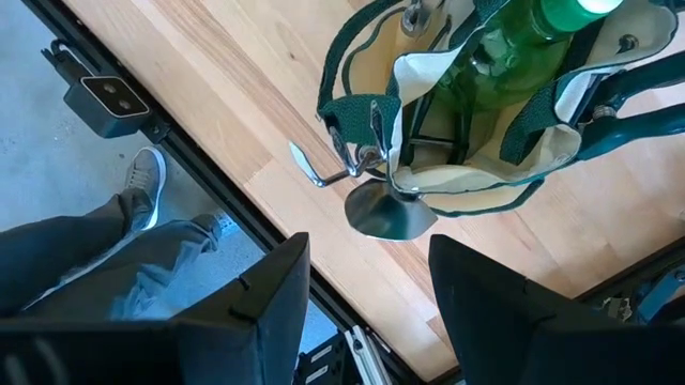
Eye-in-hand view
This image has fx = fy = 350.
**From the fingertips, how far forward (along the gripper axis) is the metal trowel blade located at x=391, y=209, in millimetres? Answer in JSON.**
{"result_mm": 66}

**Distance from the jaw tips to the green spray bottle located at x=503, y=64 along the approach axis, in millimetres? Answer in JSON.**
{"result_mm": 126}

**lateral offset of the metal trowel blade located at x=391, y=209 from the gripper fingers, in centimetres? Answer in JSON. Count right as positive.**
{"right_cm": 1.4}

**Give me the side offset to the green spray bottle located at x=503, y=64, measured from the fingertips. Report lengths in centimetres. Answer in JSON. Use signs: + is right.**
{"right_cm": 8.7}

